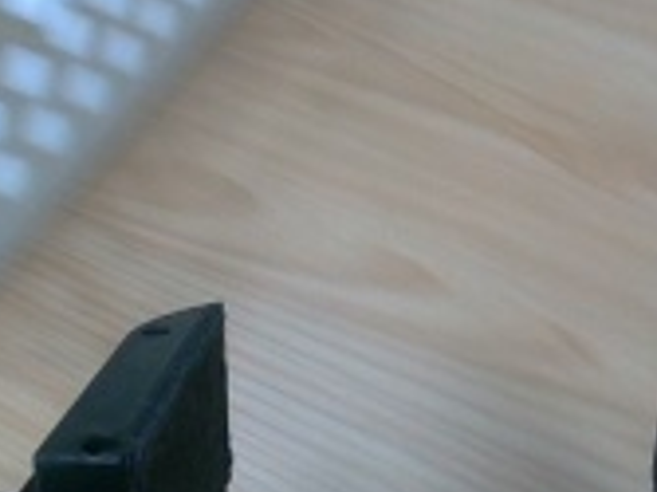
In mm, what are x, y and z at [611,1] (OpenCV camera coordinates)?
(83, -71, 255)

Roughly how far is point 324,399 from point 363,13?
0.13m

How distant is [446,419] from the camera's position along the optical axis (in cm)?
16.9

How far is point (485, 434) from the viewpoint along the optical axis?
16.6 cm

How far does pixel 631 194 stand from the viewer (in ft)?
0.68

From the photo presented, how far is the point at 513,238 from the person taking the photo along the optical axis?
0.20 meters

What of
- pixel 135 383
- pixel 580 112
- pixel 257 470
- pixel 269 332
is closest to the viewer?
pixel 135 383

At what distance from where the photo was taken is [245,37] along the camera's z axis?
0.25m

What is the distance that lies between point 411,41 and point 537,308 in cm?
9.4

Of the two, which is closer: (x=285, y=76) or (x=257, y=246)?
(x=257, y=246)

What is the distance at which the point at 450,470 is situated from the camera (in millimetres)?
161

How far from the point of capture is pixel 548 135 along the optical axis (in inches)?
8.66

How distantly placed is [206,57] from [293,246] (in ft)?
0.24

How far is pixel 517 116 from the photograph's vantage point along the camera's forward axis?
0.736 ft

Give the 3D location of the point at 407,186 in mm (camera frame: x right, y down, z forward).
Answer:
(19, -14, 209)

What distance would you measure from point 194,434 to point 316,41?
0.577ft

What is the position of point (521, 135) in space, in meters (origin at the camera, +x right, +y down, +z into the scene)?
(0.049, -0.028, 0.220)

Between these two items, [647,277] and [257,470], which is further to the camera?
[647,277]

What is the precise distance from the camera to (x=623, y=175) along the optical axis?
0.688 ft

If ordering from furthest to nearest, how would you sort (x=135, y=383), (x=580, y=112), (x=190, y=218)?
(x=580, y=112) → (x=190, y=218) → (x=135, y=383)

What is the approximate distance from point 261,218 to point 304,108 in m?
0.04

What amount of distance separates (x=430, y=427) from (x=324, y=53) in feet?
0.39

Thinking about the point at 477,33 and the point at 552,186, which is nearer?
the point at 552,186
